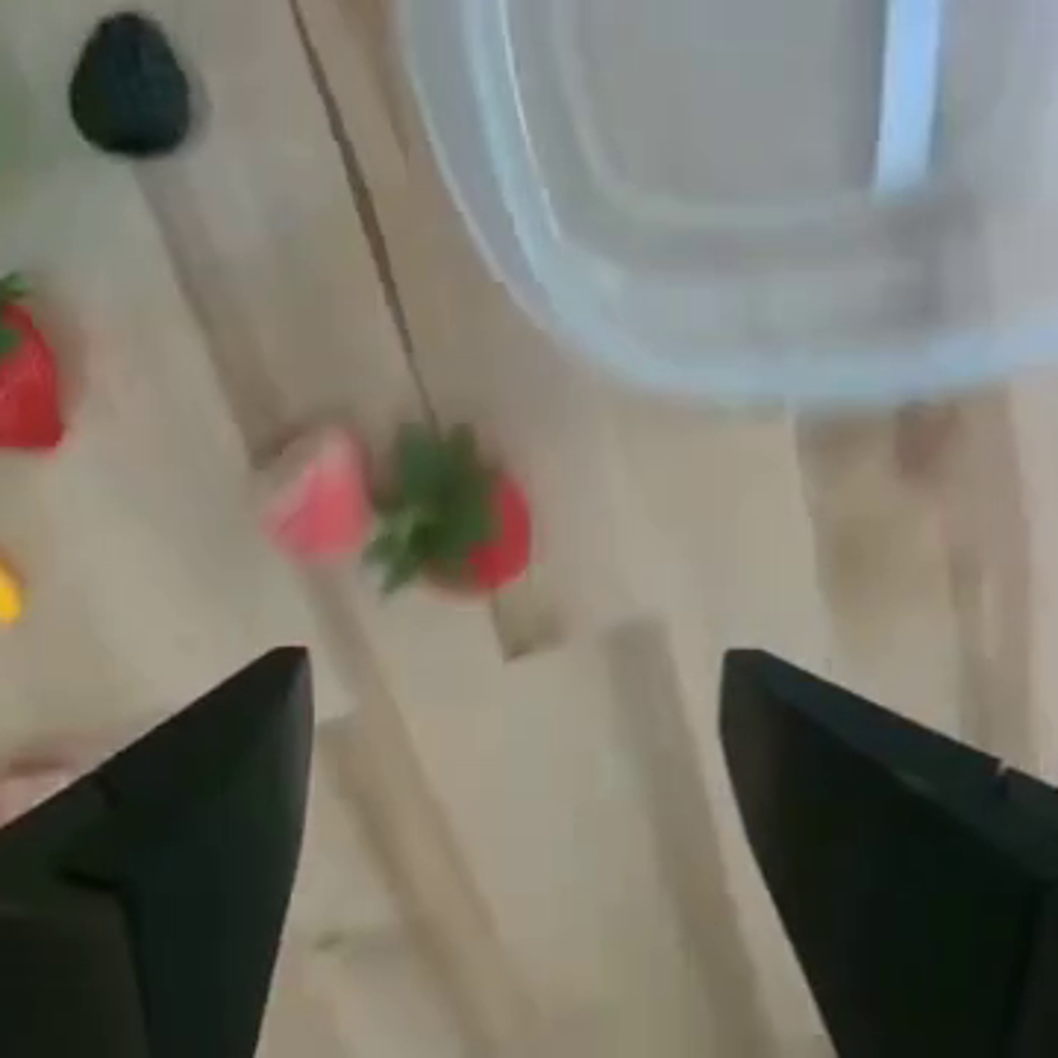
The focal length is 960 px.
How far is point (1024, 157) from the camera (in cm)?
22.4
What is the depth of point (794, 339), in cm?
23.5
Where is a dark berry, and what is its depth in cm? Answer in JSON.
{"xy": [127, 86], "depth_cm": 18.8}
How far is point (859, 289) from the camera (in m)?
0.23
